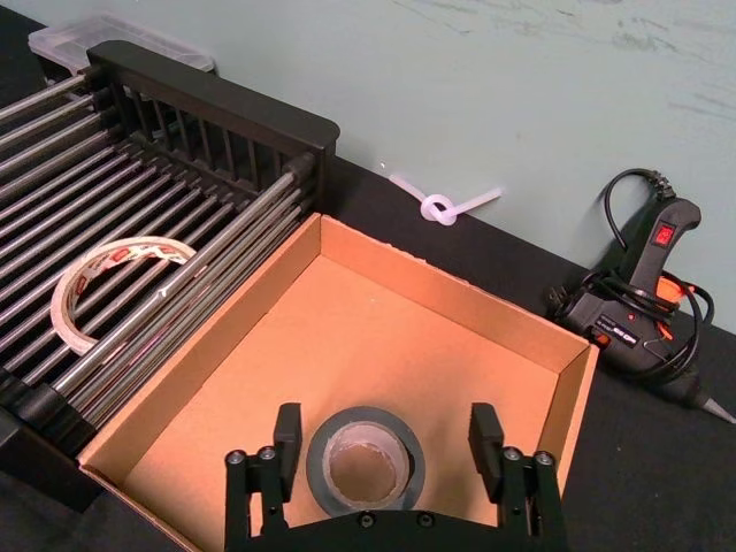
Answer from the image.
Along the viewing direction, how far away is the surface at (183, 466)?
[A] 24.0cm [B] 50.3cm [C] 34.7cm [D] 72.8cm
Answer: A
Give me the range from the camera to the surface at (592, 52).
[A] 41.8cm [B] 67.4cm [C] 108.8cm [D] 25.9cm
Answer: D
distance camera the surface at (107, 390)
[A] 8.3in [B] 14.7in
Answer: A
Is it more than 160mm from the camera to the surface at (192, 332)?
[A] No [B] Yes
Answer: B
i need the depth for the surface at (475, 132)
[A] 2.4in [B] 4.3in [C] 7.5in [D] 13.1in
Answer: D
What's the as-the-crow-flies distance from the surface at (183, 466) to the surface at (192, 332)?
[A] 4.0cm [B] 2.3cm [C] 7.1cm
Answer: C
